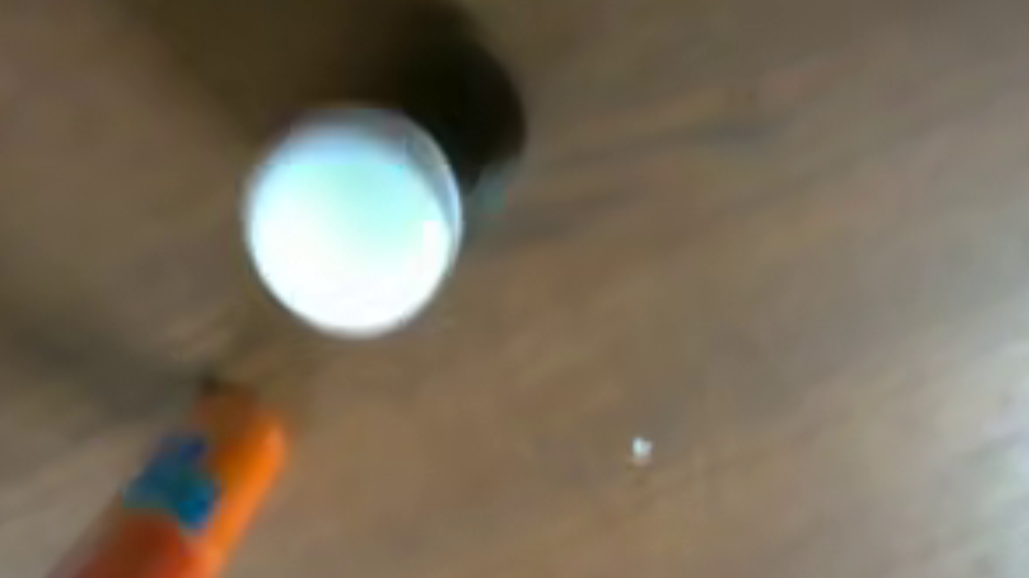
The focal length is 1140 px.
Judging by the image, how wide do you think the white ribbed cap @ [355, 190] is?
Close to 31 millimeters.
